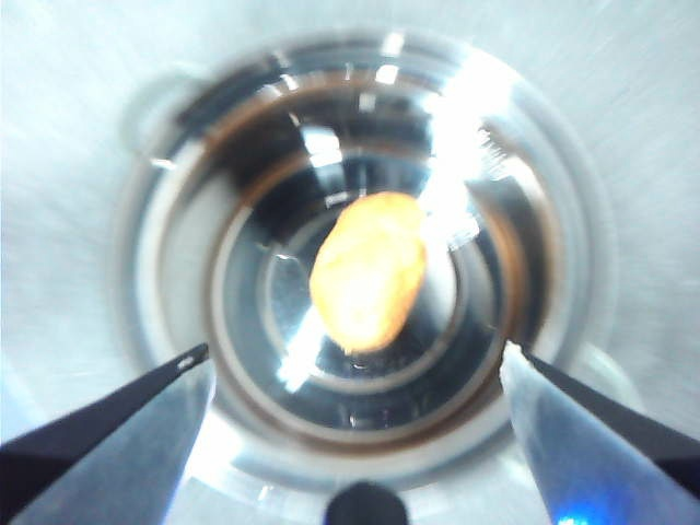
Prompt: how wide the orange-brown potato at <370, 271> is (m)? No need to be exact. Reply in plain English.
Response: Edge to edge, the orange-brown potato at <370, 271> spans 0.06 metres.

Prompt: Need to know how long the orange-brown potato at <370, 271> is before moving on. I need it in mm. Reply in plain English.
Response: In the real world, the longest dimension of the orange-brown potato at <370, 271> is about 92 millimetres.

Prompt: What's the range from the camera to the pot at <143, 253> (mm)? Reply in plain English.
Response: The z-distance from the camera to the pot at <143, 253> is 250 millimetres.

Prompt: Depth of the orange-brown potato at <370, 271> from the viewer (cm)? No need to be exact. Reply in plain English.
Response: Looking through the camera, the orange-brown potato at <370, 271> is about 26 centimetres away.

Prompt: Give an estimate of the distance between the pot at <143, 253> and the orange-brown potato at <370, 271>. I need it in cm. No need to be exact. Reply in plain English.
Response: The orange-brown potato at <370, 271> lies at a distance from the pot at <143, 253> of about 12 centimetres.

